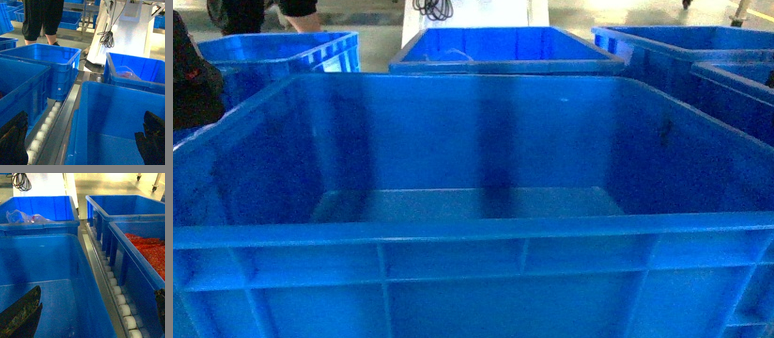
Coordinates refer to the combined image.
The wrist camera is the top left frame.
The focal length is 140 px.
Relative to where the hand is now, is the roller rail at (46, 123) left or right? left
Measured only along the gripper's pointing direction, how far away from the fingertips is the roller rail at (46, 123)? 27.0 cm
